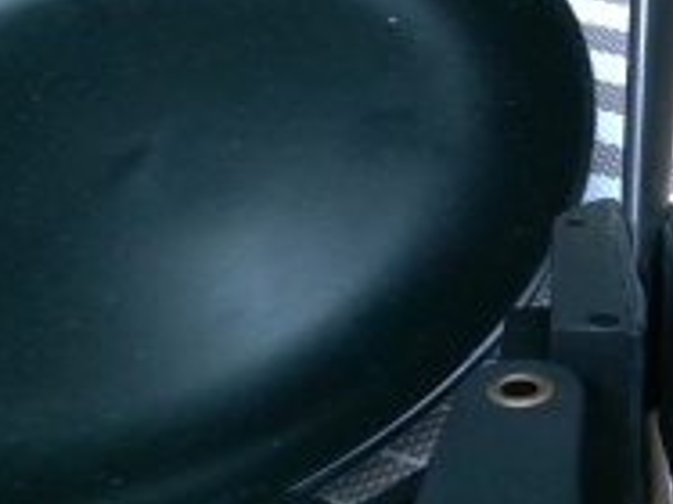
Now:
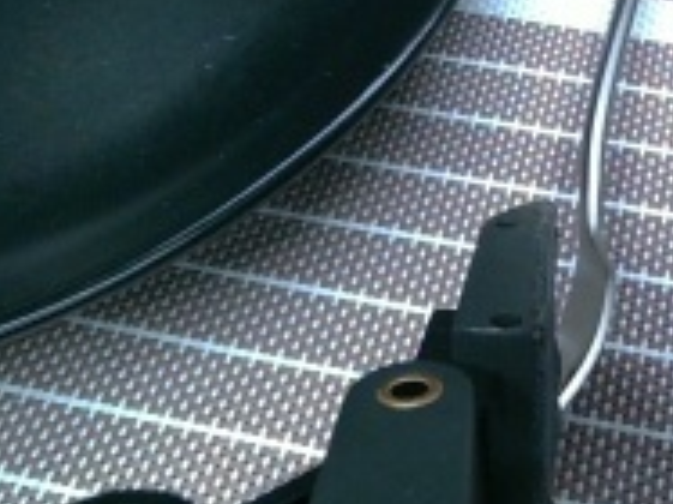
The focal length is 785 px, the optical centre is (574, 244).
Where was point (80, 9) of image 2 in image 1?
[223, 247]
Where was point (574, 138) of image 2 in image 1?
hidden
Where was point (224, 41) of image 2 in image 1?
[338, 290]
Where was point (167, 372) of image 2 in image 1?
out of view
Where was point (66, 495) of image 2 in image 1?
out of view
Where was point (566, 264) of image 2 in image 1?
out of view
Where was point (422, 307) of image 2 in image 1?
out of view
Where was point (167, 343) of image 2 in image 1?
out of view
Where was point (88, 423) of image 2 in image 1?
out of view
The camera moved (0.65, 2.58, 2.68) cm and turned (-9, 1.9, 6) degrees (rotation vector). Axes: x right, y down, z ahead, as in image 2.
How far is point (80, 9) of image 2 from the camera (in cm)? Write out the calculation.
Same point in image 1: (223, 247)
Lens distortion: small
Without the rotation = (223, 247) rotated by (9, -1.9, -6) degrees = (184, 161)
Disparity in y = 161 − 9 = 152 px
Pixels from centre = 161 − 244 = -83 px
Depth = (focal length × move down − pixels from centre × move ahead) / disparity = (785 × 2.58 − (-83) × 2.68) / 152 = (2025.3 − (-222.44)) / 152 = 2247.74 / 152 = 14.8 cm
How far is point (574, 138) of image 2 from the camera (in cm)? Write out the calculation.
Same point in image 1: hidden, so can't triangulate
Depth by eye ≈ 14.3 cm
